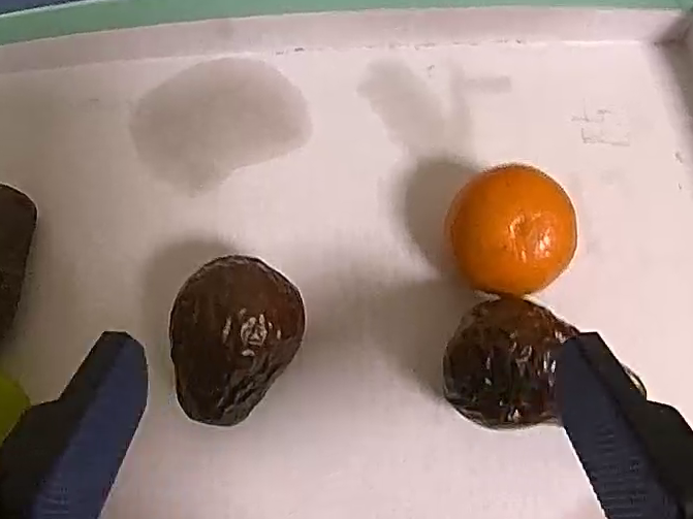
- Pretend the robot grabs the wrinkled brown fruit at pixel (500,362) and brings it to the brown avocado. Does the gripper carry it left or right in the frame?
- Left
- In this wrist-camera shot, is the brown avocado to the right or the left of the orange at pixel (511,228)?
- Left
- From this view, does the brown avocado appear wider than 15 mm?
- Yes
- To get to the orange at pixel (511,228), does the brown avocado need to travel up or down in the frame?
- Up
- To get the orange at pixel (511,228) onto the wrinkled brown fruit at pixel (500,362), is the required image direction down or up?
- Down
